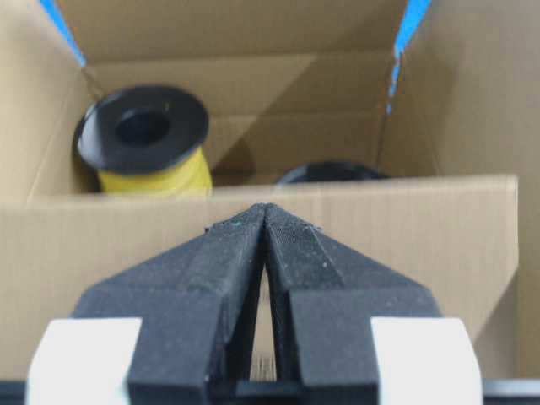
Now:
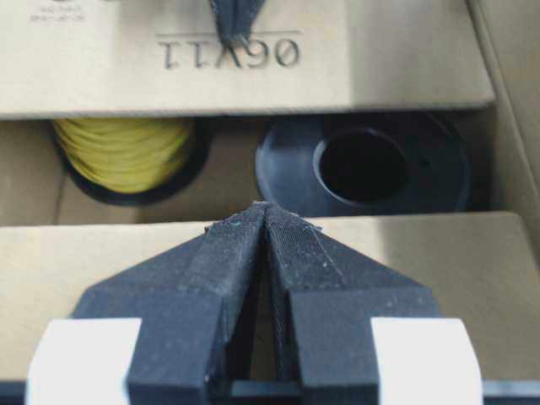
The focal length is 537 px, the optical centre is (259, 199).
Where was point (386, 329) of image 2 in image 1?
on the gripper
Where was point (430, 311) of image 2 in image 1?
on the gripper
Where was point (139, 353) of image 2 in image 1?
on the gripper
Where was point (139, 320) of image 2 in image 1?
on the gripper
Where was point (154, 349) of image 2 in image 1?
on the gripper
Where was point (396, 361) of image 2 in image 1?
on the gripper
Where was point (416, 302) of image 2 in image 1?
on the gripper
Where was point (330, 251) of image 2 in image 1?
on the gripper
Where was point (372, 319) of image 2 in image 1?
on the gripper
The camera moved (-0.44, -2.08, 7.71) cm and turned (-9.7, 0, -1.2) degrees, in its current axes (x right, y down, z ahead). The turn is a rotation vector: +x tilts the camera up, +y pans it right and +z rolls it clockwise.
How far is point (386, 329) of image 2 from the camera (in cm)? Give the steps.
Same point in image 1: it moves with the camera, so can't triangulate
Depth by eye: about 6.9 cm
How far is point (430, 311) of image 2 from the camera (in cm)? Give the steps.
Same point in image 1: it moves with the camera, so can't triangulate
Depth by eye: about 7.2 cm
